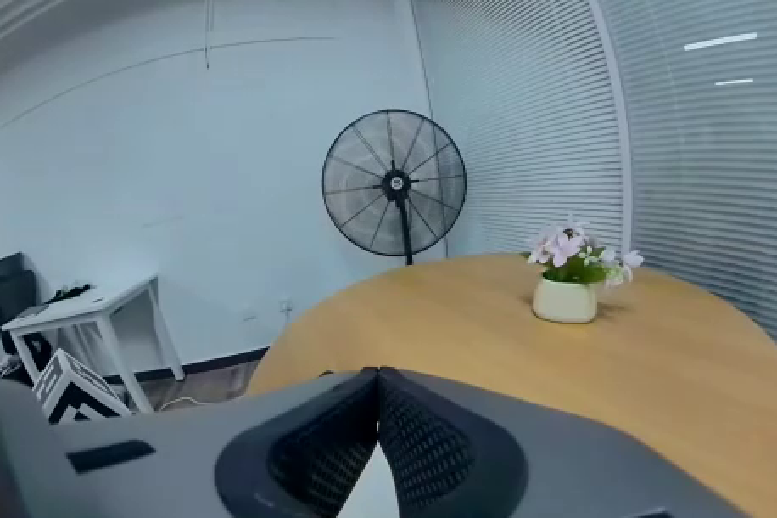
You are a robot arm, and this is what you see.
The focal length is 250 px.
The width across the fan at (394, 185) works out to 76.3 cm.
